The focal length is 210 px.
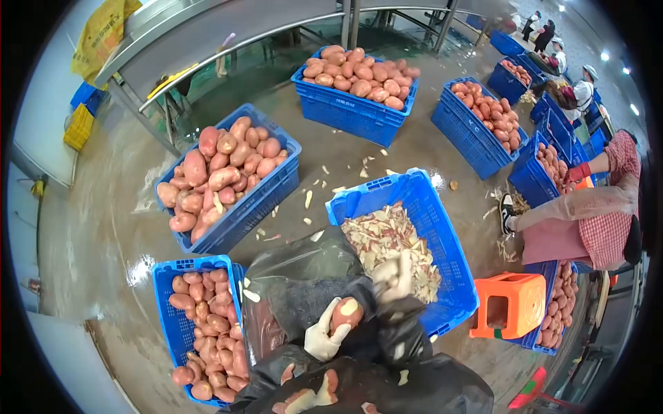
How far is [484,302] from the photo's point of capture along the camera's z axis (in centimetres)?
70.9

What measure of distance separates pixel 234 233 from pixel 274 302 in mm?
473

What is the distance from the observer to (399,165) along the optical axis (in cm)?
109.3

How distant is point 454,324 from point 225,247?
3.099 feet

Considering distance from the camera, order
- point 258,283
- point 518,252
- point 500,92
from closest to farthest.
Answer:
point 258,283
point 518,252
point 500,92

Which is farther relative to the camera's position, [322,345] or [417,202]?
[417,202]

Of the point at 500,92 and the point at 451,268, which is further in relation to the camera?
the point at 500,92

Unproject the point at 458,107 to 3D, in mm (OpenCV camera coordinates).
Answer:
(687, -524, 922)

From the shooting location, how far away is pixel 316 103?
3.230ft

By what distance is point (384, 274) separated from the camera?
396 mm

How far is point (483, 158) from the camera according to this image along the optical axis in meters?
0.939

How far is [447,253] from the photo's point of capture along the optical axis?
0.699 metres

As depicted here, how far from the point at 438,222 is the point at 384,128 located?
53.1 cm

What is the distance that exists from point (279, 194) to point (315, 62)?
0.642 metres

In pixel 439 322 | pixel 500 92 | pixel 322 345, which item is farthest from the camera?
pixel 500 92

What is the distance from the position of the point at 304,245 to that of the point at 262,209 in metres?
0.408

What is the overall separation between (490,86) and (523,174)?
1205mm

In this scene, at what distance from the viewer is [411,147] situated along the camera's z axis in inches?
45.09

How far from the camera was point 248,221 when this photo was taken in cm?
83.2

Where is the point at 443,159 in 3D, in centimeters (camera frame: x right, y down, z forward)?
(64.7, -25.7, 109.7)

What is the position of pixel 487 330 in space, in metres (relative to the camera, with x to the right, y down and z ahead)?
(0.714, 0.586, 0.639)

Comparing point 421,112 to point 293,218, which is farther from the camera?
point 421,112

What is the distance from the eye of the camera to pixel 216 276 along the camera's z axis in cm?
65.9
